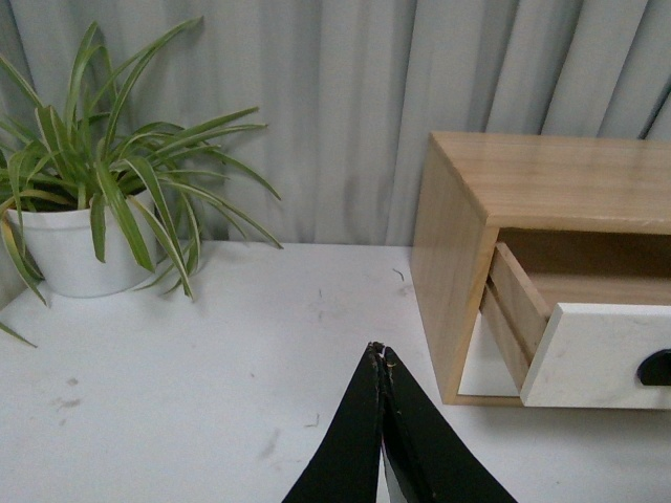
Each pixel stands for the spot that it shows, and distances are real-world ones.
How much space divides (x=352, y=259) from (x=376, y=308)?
129mm

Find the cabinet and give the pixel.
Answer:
(453, 253)

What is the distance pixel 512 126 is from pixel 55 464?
2.127ft

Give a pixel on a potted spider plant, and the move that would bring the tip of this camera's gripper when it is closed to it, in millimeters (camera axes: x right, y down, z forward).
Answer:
(73, 224), offset (-312, -60, 380)

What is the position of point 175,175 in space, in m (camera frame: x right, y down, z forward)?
(-0.215, -0.111, 0.562)

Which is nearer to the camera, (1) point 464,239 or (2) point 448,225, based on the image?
(1) point 464,239

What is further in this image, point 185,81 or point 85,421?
point 185,81

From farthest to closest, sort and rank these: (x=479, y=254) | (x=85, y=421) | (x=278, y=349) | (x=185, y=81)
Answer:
(x=185, y=81) → (x=278, y=349) → (x=85, y=421) → (x=479, y=254)

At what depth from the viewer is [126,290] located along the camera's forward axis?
1.873ft

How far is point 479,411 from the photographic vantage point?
417 mm

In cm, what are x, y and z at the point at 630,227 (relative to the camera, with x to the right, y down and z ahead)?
(22.6, -2.3, 31.8)

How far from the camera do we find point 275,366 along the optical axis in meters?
0.466

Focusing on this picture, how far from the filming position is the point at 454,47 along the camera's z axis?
52.4cm

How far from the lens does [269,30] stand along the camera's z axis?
21.14 inches

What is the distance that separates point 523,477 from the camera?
35.9cm

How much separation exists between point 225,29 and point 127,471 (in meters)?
0.510

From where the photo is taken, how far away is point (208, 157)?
618mm

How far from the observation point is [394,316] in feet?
1.803

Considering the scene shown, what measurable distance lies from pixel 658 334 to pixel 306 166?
49.6 centimetres
